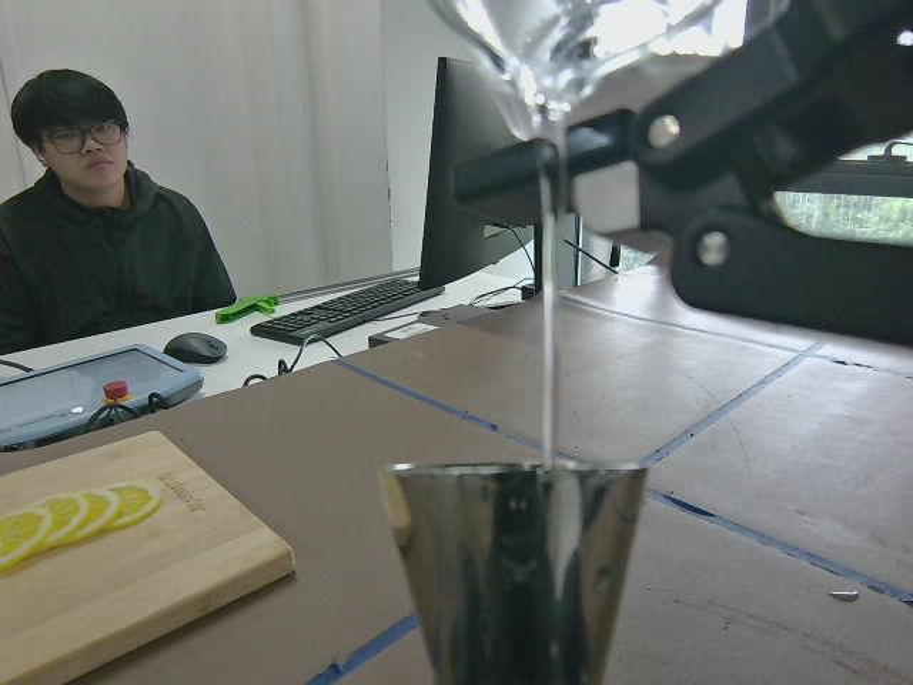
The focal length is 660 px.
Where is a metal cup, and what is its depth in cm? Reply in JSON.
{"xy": [515, 550], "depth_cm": 11.3}
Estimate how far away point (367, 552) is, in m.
0.439
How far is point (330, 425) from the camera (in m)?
0.625
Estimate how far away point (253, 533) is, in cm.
43.3
